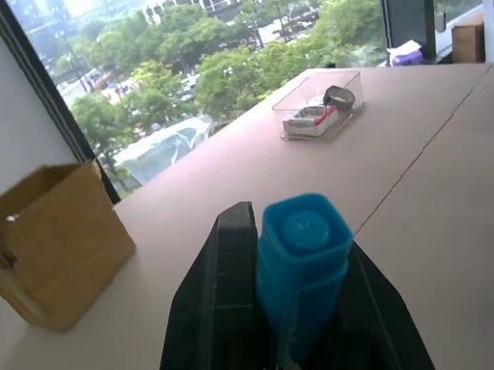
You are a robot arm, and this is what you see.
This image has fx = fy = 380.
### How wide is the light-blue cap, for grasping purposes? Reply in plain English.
13 mm

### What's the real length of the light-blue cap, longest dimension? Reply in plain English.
Best guess, 27 mm.

